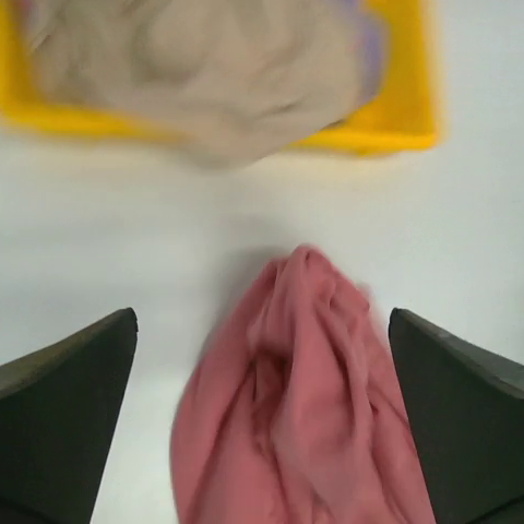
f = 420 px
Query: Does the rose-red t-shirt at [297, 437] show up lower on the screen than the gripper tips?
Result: yes
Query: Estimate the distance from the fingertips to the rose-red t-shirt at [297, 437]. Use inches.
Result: 6.4
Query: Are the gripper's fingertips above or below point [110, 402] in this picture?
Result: above
